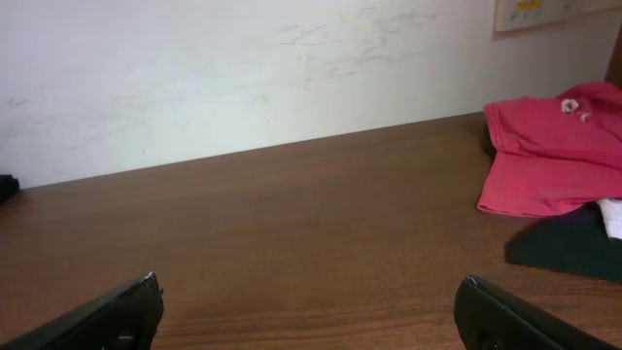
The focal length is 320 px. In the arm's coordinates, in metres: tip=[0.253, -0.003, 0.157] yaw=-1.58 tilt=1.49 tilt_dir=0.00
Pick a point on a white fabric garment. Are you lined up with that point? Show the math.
White fabric garment: at (609, 204)
Where the gripper would land, going straight down: below the picture
Gap right in the picture ~ 0.275 m
Gap up in the picture ~ 0.191 m
Picture right, in the arm's axes = (cos(yaw), sin(yaw)) = (cos(-1.58), sin(-1.58)) = (-0.009, -1.000)
Picture up, in the arm's axes = (-sin(yaw), cos(yaw)) = (1.000, -0.009)
Move = gap right * picture right + gap up * picture up = 0.275 * (-0.009, -1.000) + 0.191 * (1.000, -0.009) = (0.189, -0.277) m
New position = tip + move = (0.253, -0.003) + (0.189, -0.277) = (0.442, -0.280) m
Distance to move = sqrt(0.189**2 + (-0.277)**2) = 0.335 m
Lined up (within 0.02 m)? 0.335 >= 0.02, so no
